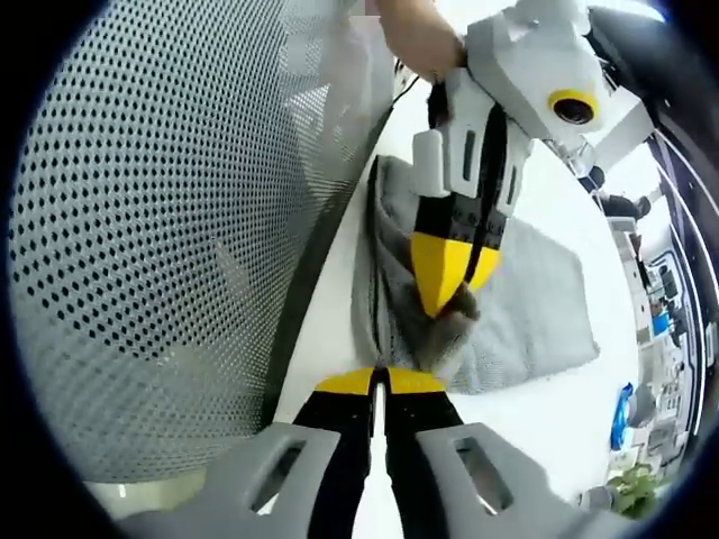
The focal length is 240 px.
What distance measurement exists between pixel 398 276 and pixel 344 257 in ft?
0.132

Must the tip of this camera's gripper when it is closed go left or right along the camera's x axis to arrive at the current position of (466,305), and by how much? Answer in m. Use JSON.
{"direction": "right", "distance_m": 0.040}

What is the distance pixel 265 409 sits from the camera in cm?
10.5

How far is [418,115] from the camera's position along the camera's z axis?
0.315 metres

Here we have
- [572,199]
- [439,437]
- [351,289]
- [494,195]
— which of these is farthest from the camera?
[572,199]

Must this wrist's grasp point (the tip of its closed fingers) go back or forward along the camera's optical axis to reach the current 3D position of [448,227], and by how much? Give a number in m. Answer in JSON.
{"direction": "back", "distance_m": 0.025}

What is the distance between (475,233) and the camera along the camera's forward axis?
0.125 meters

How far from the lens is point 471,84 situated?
0.252ft

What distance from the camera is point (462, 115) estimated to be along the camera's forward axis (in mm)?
85

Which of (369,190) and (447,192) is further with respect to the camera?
(369,190)

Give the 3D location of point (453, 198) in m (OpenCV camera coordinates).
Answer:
(0.036, -0.028, 0.099)

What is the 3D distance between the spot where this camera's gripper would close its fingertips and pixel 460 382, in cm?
6.0

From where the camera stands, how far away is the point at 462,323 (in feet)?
0.395

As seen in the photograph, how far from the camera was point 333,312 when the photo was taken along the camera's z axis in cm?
14.5

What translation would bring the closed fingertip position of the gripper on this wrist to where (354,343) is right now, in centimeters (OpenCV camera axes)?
(-2.3, -0.5, 1.4)

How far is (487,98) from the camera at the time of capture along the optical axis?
0.082m

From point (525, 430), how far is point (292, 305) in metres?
0.240

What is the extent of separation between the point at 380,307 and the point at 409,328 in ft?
0.075

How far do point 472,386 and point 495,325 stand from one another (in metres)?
0.062

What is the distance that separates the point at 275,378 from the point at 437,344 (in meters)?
0.095

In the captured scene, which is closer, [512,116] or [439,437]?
[439,437]

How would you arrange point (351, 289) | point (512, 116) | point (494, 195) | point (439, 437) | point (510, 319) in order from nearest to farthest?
point (439, 437)
point (512, 116)
point (494, 195)
point (351, 289)
point (510, 319)

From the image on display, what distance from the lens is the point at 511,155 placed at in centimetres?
11.2

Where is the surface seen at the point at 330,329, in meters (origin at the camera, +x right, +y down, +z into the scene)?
(-0.026, 0.042, 0.140)

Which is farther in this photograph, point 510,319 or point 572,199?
point 572,199

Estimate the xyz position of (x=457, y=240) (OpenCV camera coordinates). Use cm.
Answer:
(4.0, -1.0, 10.6)
